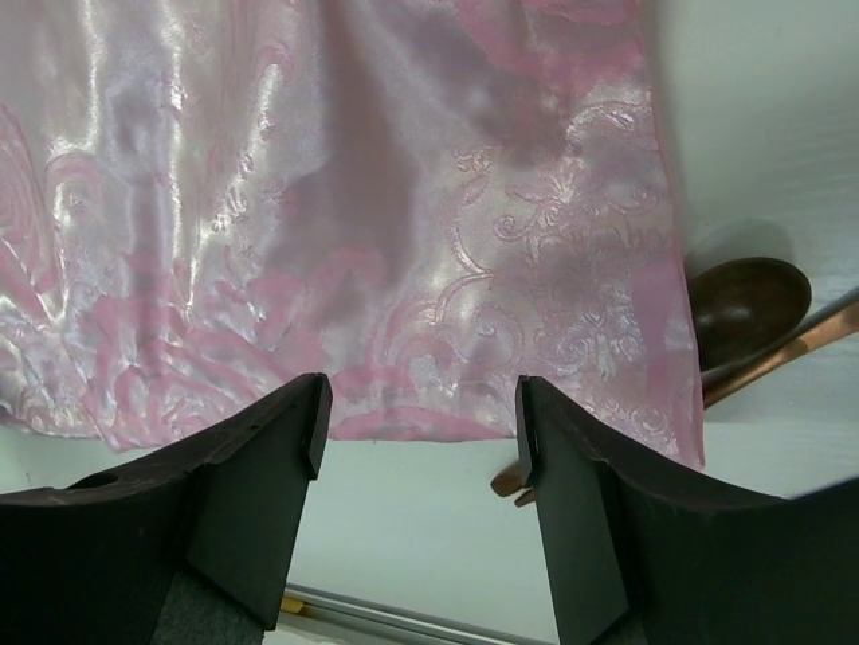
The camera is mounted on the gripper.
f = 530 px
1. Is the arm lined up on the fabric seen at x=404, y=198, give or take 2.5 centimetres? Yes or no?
yes
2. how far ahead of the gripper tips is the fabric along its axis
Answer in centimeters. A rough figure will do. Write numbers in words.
seven centimetres
